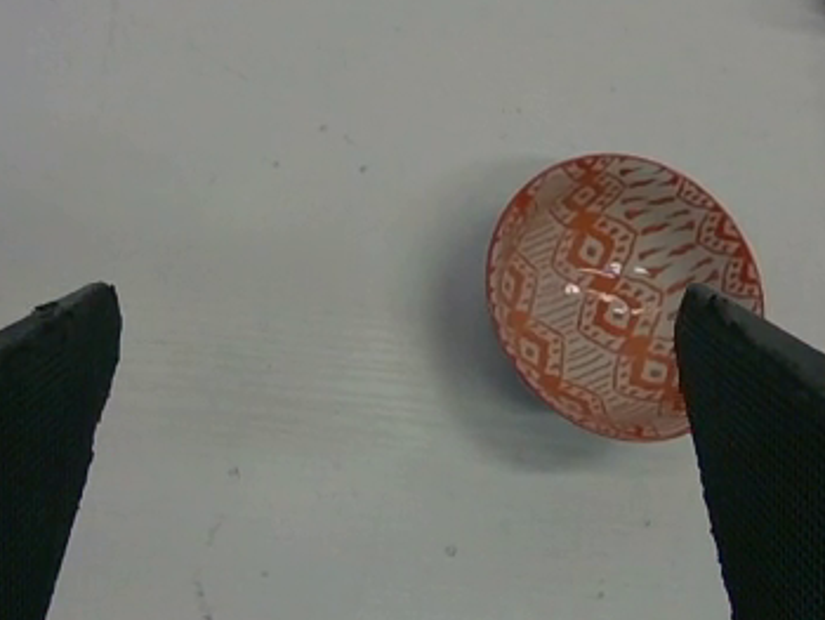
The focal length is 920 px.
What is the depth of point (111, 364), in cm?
15.1
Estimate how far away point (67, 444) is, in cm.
13.3
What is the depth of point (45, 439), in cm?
12.6
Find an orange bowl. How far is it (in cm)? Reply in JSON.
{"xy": [602, 241], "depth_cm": 41.3}
